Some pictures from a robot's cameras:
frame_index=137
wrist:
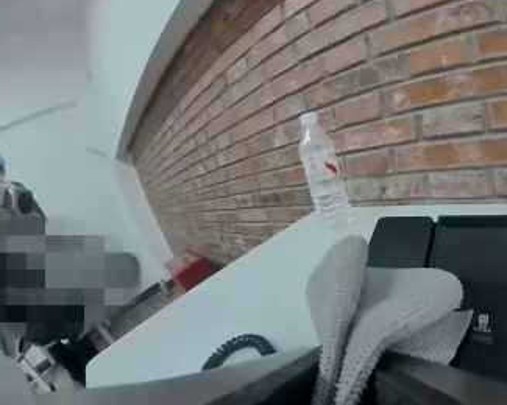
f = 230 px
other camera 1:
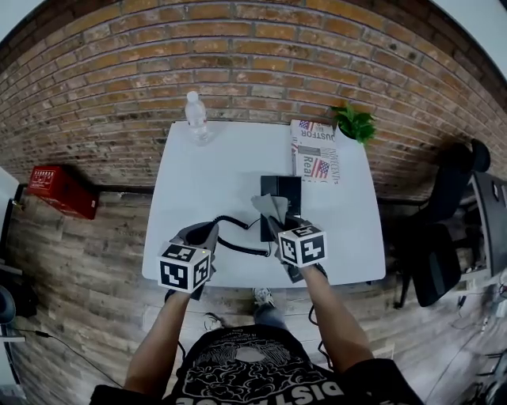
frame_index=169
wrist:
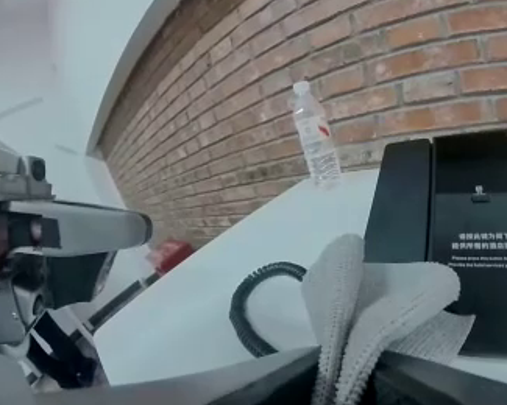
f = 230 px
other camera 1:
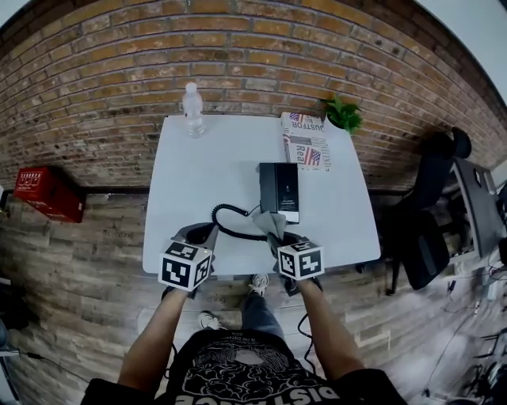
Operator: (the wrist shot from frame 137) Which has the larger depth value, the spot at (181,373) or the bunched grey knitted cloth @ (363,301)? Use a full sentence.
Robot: Comparing the bunched grey knitted cloth @ (363,301) and the spot at (181,373), the more distant object is the spot at (181,373).
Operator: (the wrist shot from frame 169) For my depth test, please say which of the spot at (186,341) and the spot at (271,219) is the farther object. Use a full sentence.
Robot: Measured from the camera, the farther of the spot at (186,341) and the spot at (271,219) is the spot at (271,219).
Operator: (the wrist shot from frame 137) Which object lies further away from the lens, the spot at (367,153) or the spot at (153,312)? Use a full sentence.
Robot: Between the spot at (153,312) and the spot at (367,153), the one that lies farther from the camera is the spot at (153,312).
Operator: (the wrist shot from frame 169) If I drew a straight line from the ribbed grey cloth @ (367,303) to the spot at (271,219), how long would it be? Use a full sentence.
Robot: The distance separating the ribbed grey cloth @ (367,303) and the spot at (271,219) is roughly 14.3 inches.
